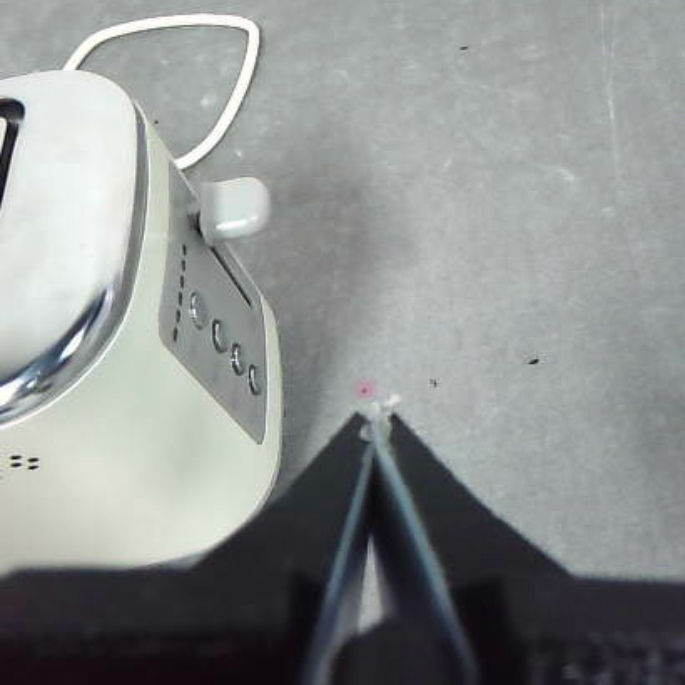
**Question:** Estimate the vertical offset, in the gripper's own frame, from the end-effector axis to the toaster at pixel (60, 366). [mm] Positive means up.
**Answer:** -32

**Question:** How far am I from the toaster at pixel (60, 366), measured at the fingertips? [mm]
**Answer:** 131

